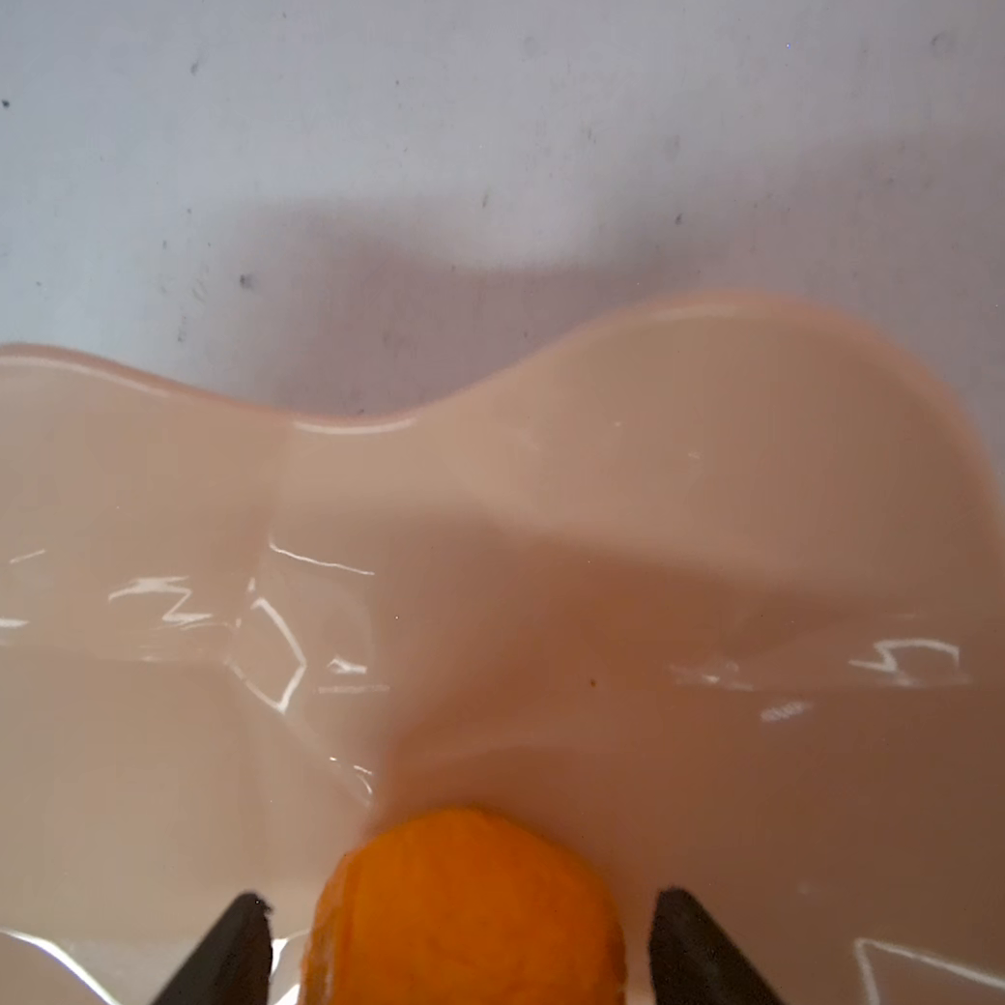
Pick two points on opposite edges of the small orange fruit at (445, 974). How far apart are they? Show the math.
Physical span: about 4.4 cm
Endpoints: (303, 974), (624, 974)
Apparent span = 624 - 303 = 321 px
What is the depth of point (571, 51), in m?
0.136
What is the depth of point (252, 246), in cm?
15.0
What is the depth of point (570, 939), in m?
0.084
